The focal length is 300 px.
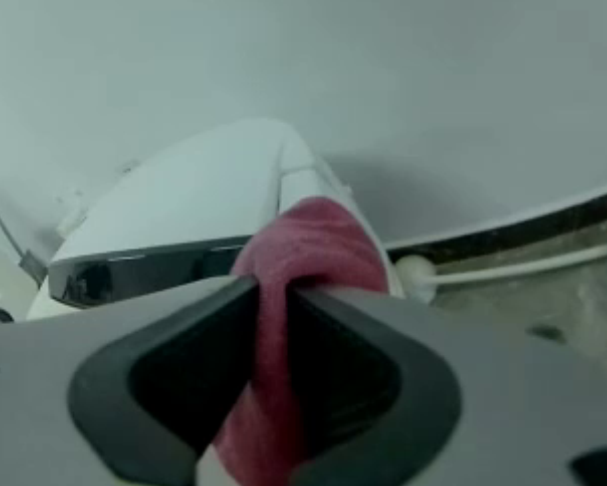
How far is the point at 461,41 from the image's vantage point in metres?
0.29

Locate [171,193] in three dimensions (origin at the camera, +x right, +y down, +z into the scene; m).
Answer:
(-0.123, -0.041, 0.267)

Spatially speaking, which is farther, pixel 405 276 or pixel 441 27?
pixel 405 276

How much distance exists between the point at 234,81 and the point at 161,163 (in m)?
0.16

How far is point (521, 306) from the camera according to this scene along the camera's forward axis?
0.53 metres

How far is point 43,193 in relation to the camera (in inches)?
29.51

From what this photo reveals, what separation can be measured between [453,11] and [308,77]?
0.662ft

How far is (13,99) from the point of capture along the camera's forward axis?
466mm

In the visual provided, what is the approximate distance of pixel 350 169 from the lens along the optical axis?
0.48 metres

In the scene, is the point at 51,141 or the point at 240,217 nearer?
the point at 240,217

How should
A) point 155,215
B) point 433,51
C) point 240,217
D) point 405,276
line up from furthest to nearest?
point 405,276 > point 433,51 > point 155,215 > point 240,217

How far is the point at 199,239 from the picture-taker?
20.4 centimetres

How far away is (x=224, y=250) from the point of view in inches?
7.52

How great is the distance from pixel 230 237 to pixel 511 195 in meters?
0.51

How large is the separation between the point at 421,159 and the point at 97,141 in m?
0.62

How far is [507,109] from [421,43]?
0.540ft

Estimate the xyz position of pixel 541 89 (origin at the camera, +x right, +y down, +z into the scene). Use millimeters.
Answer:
(333, -178, 323)

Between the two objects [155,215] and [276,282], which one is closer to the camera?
[276,282]

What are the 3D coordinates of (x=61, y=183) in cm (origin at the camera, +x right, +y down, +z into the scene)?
(-66.1, -11.6, 67.9)

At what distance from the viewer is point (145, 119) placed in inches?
18.06

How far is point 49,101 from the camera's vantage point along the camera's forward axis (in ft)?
1.49

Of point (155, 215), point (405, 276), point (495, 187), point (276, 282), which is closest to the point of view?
point (276, 282)

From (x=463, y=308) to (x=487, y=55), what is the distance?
0.46 meters
